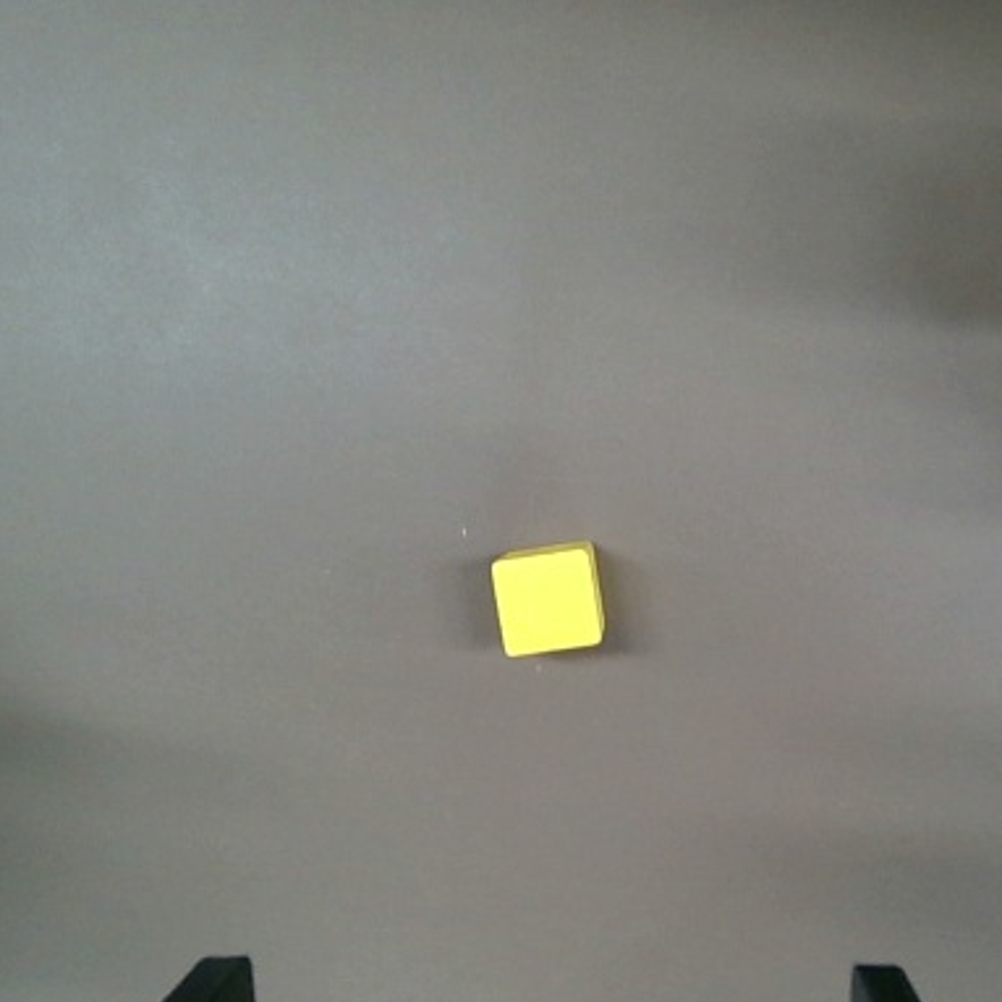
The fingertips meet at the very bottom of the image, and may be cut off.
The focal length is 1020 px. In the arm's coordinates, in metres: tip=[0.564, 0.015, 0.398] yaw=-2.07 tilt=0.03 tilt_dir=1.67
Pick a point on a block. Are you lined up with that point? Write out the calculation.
Block: at (548, 597)
Where the gripper would land: (622, 631)
Gap right in the picture ≈ -0.035 m
Gap up in the picture ≈ 0.025 m
Picture right, in the arm's axes = (cos(yaw), sin(yaw)) = (cos(-2.07), sin(-2.07)) = (-0.479, -0.878)
Picture up, in the arm's axes = (-sin(yaw), cos(yaw)) = (0.878, -0.479)
Move = gap right × picture right + gap up × picture up = -0.035 × (-0.479, -0.878) + 0.025 × (0.878, -0.479) = (0.039, 0.019) m
New position = tip + move = (0.564, 0.015) + (0.039, 0.019) = (0.603, 0.034) m
Distance to move = √(0.039² + 0.019²) = 0.043 m
Lined up (within 0.02 m)? 0.043 ≥ 0.02, so no
